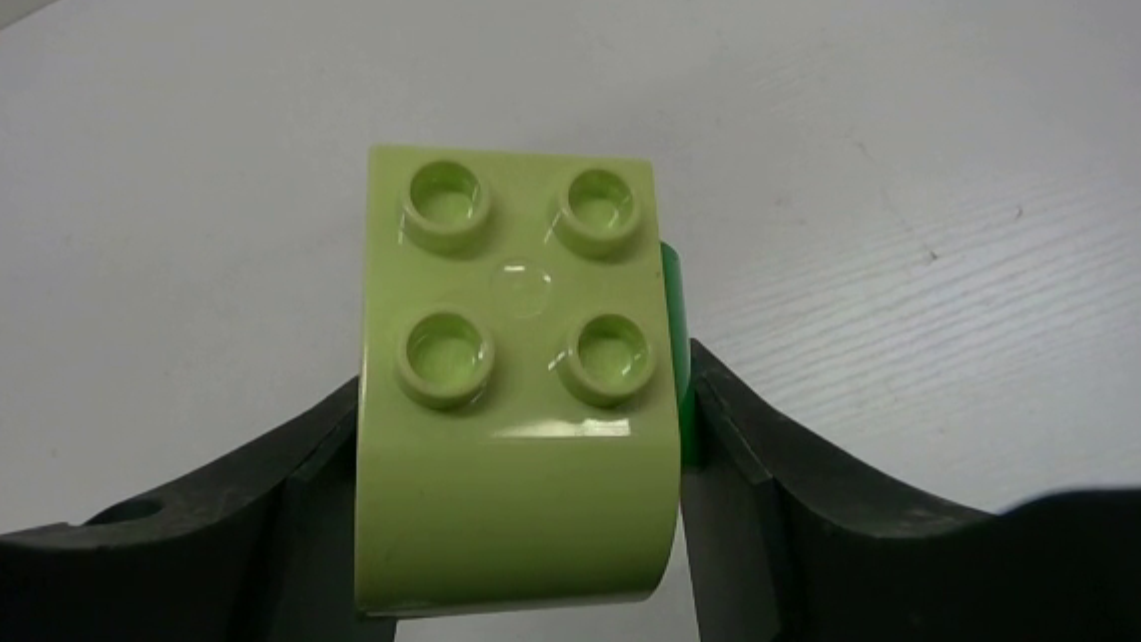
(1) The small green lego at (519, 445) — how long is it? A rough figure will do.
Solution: around 59 mm
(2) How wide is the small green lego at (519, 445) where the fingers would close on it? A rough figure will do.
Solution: around 39 mm
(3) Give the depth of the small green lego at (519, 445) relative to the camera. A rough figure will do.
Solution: around 96 mm
